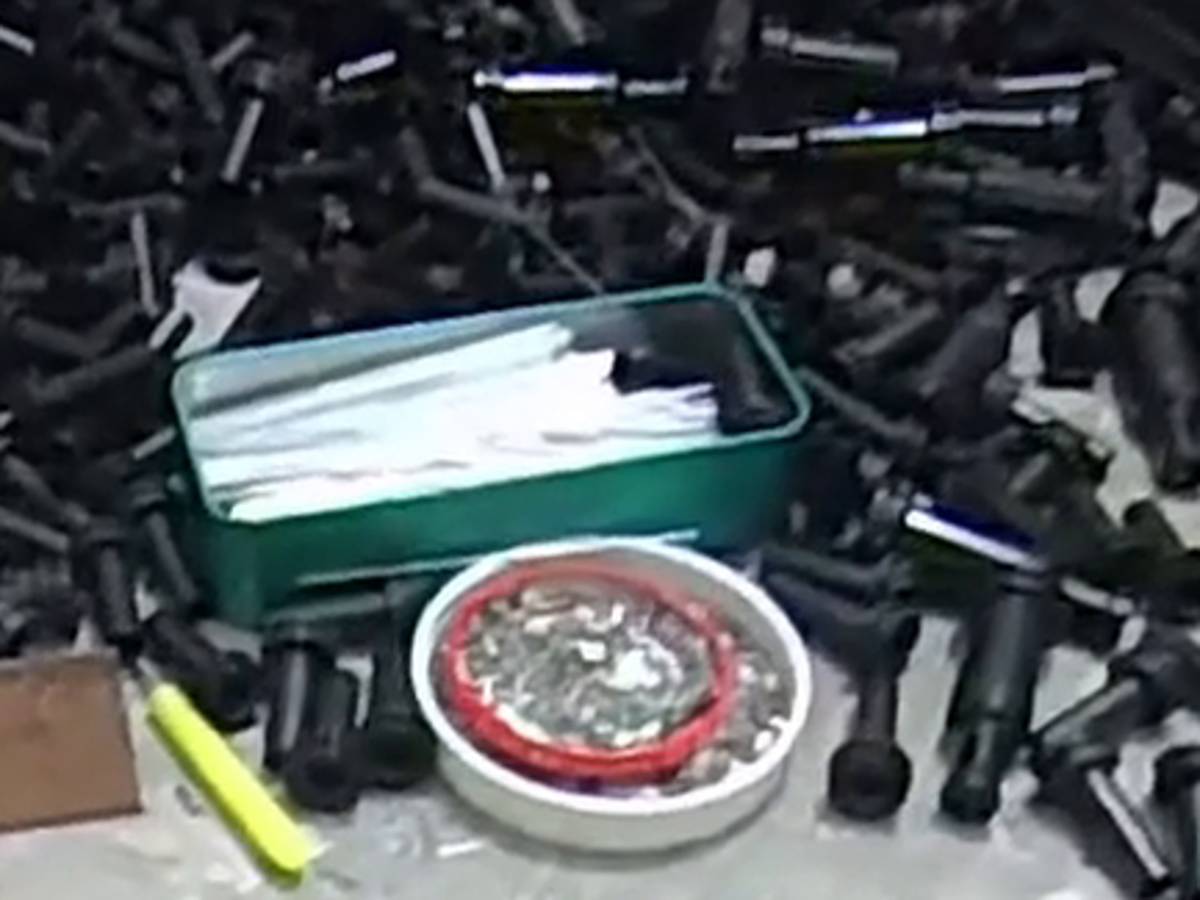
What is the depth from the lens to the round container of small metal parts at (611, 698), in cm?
50.3
